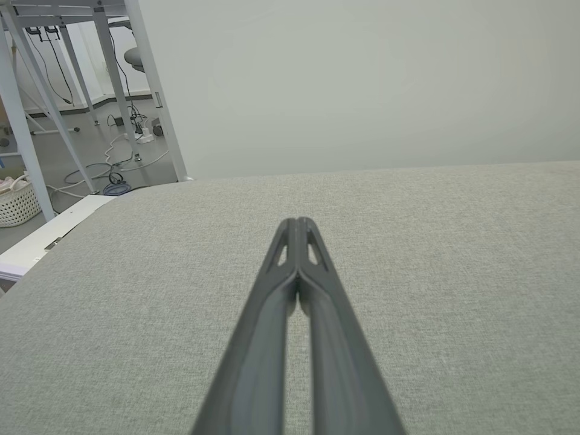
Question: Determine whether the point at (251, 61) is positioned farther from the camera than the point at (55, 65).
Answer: No.

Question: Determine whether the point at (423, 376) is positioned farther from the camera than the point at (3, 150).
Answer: No.

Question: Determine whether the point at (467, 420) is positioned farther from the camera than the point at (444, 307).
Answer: No.

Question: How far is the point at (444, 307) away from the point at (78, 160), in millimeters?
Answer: 1443 millimeters.

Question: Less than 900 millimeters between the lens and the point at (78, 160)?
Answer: No.

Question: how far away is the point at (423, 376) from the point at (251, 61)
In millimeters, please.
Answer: 597 millimeters.

